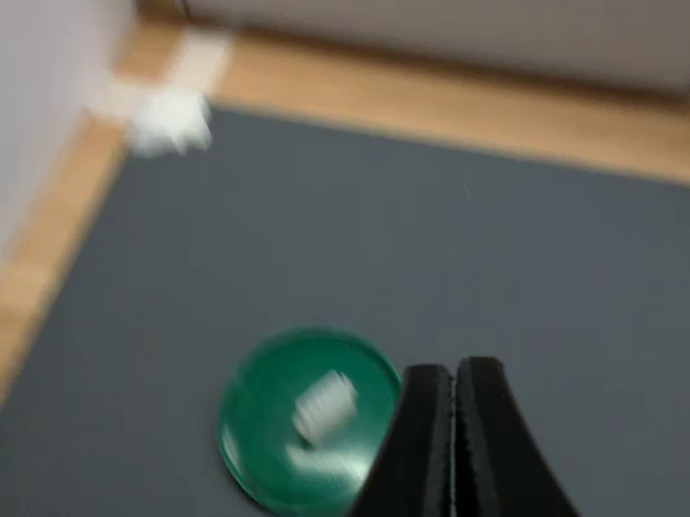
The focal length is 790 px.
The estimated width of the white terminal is 3 cm.
